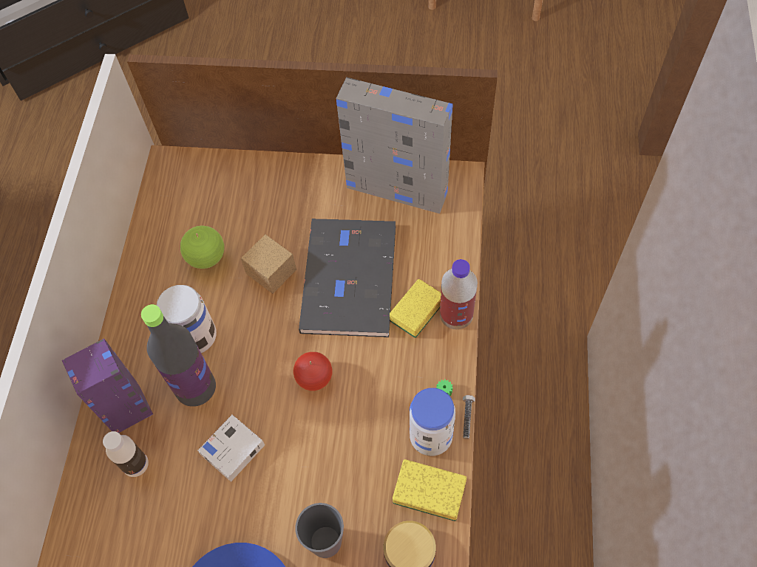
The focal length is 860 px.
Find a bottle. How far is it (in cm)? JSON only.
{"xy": [178, 359], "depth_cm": 138.5}
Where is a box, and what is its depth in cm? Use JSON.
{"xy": [231, 447], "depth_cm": 148.2}
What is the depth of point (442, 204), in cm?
172.6
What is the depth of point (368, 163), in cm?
166.4
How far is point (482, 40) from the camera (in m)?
3.060
